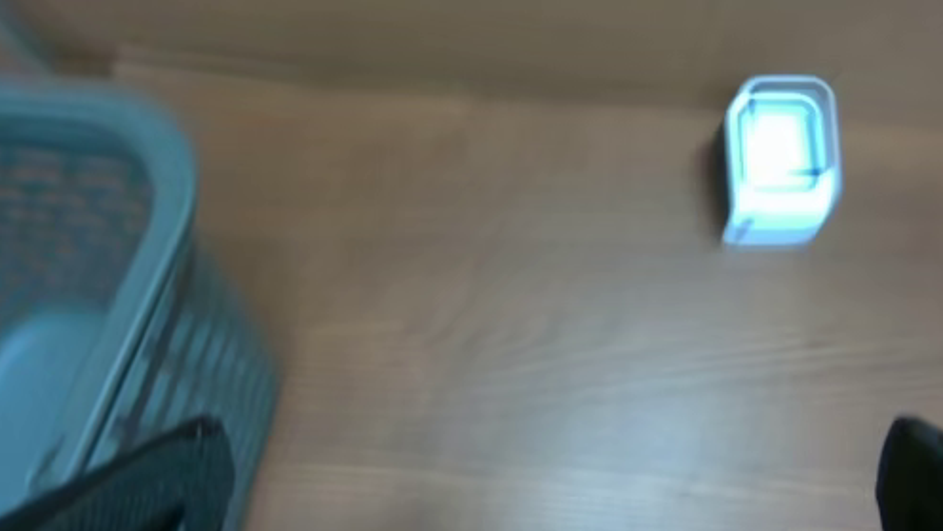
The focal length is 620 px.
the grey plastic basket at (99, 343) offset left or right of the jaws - 18 centimeters left
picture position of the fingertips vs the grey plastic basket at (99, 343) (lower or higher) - lower
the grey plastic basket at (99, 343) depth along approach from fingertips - 13 centimeters
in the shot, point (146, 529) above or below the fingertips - below
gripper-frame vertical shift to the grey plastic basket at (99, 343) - 8 centimeters down
